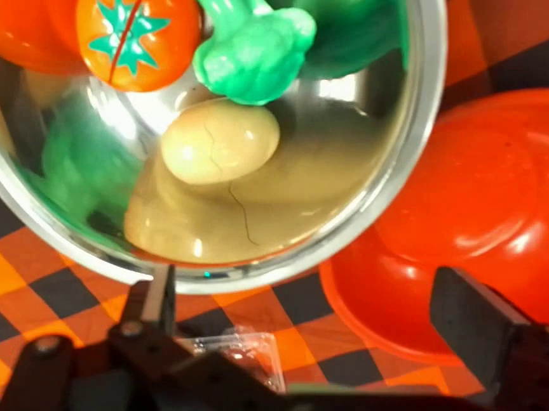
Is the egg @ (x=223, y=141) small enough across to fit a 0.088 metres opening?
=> yep
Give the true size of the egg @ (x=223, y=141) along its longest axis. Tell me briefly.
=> Estimated 0.064 metres.
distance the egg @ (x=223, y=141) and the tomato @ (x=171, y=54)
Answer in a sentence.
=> The distance is about 0.048 metres.
